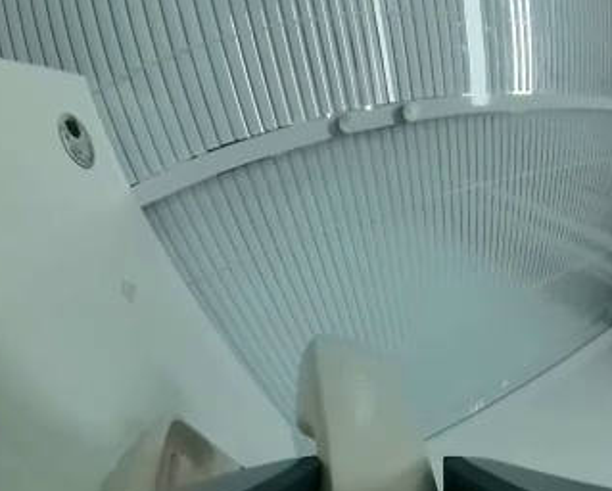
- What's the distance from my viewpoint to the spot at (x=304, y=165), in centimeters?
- 49.7 centimeters
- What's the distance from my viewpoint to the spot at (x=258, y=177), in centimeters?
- 49.3 centimeters
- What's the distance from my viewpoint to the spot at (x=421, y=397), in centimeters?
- 77.8 centimeters
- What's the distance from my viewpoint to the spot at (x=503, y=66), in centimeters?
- 45.9 centimeters
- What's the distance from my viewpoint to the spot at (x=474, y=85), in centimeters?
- 47.0 centimeters
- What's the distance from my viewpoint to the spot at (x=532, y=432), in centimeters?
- 73.5 centimeters
